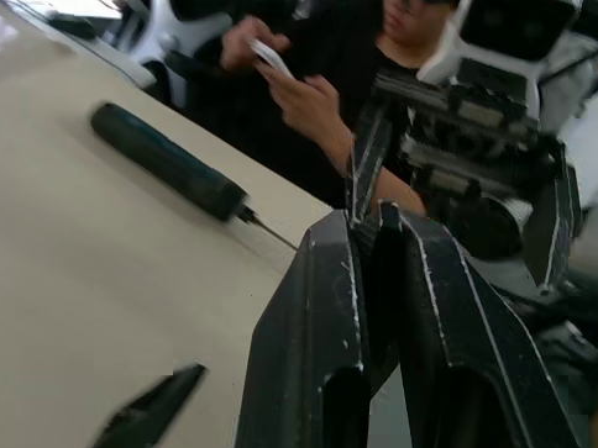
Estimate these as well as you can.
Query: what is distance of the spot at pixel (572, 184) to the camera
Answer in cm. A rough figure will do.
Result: Close to 19 cm.
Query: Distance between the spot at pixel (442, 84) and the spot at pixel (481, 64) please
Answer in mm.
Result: I'd say 22 mm.
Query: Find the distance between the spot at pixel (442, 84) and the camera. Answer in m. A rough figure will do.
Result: Somewhere near 0.21 m.
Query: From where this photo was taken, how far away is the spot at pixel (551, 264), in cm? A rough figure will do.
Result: 16 cm.
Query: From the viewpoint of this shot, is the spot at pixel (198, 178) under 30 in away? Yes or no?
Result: Yes.
